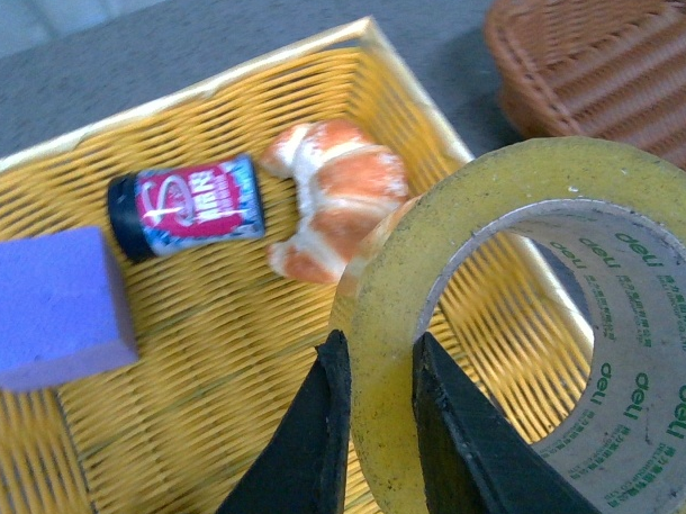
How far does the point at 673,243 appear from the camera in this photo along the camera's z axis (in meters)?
0.11

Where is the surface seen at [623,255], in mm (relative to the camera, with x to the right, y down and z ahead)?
(77, 0, 124)

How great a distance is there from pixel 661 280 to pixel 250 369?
20.0 centimetres

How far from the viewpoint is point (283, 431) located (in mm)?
68

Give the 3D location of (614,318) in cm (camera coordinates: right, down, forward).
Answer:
(8.5, 1.9, 14.0)

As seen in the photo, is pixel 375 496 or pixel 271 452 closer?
pixel 271 452

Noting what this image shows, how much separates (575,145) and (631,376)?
7.3 cm

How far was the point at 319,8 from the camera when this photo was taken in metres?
0.35

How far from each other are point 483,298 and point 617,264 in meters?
0.12

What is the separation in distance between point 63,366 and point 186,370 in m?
0.07

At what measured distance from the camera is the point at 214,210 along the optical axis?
9.27 inches

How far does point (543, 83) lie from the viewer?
0.849 feet

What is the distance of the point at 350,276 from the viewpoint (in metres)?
0.12

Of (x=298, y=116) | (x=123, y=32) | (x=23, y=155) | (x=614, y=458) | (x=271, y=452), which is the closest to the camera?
(x=271, y=452)

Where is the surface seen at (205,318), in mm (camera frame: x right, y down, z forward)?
(-80, 36, 259)

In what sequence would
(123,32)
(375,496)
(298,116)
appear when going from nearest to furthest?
(375,496), (298,116), (123,32)

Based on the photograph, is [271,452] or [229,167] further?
[229,167]

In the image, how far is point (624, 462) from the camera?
0.12 m

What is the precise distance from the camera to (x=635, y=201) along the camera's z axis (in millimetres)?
106

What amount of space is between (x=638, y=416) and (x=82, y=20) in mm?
402

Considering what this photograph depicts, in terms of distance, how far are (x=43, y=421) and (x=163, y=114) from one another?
0.571ft

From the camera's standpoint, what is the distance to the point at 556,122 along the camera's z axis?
251mm
